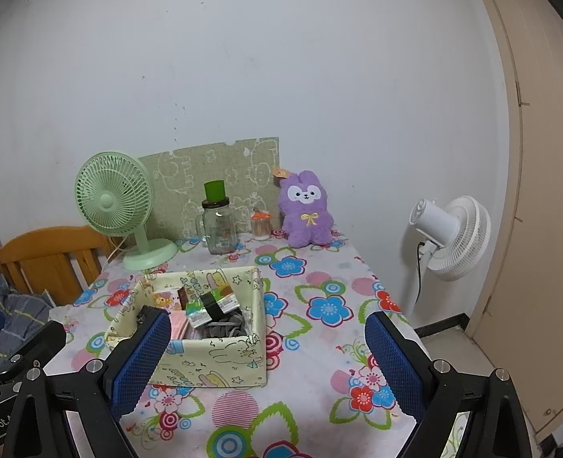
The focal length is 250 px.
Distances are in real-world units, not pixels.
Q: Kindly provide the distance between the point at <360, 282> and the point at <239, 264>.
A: 28.1 centimeters.
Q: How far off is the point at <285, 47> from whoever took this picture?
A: 58.8 centimeters.
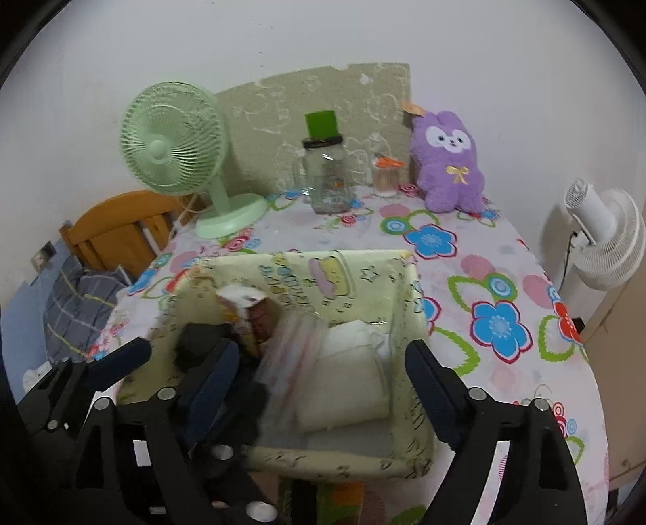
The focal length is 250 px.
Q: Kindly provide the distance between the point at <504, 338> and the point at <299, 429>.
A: 22.0 centimeters.
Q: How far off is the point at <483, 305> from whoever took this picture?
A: 24.1 centimeters.
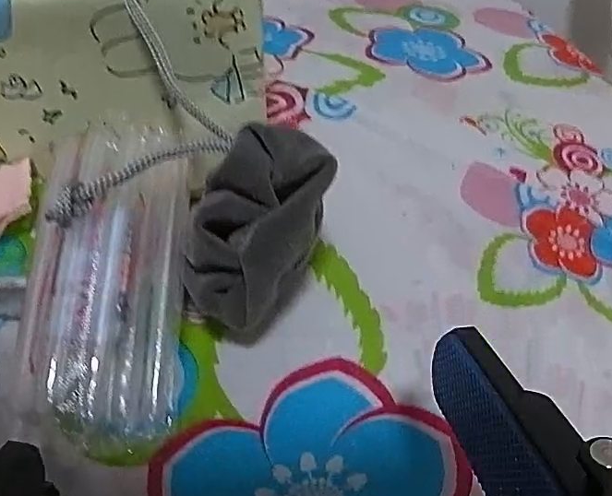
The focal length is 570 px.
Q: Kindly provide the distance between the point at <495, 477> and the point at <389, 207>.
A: 14.7 centimeters.
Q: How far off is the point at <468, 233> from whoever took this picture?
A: 21.8 centimeters.
